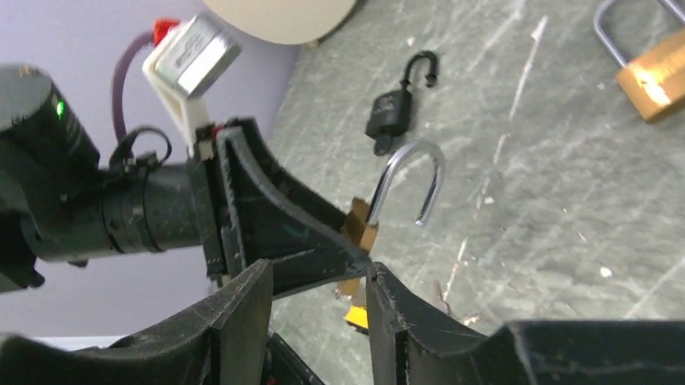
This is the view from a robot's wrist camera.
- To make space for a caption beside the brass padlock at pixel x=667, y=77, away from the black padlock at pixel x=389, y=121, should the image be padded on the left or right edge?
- Right.
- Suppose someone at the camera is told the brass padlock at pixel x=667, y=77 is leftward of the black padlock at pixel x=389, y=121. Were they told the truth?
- No.
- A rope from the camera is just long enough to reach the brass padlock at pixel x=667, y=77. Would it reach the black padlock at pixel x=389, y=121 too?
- No.
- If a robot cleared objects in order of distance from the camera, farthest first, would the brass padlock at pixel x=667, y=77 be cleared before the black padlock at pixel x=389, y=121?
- No.
